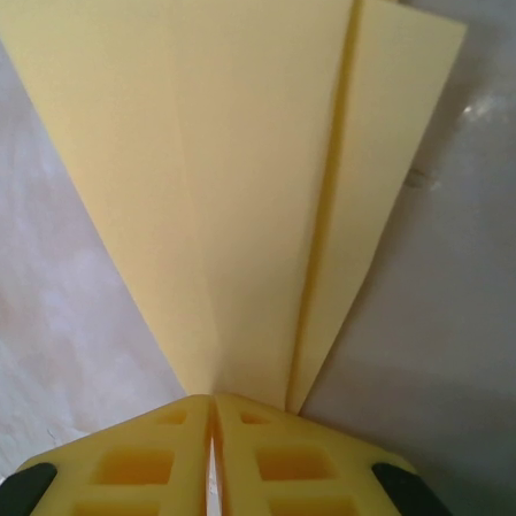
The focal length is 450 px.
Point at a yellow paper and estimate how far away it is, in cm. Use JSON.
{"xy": [403, 49], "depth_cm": 5.6}
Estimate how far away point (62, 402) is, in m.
0.134
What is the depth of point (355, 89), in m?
0.061
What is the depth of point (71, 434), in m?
0.136
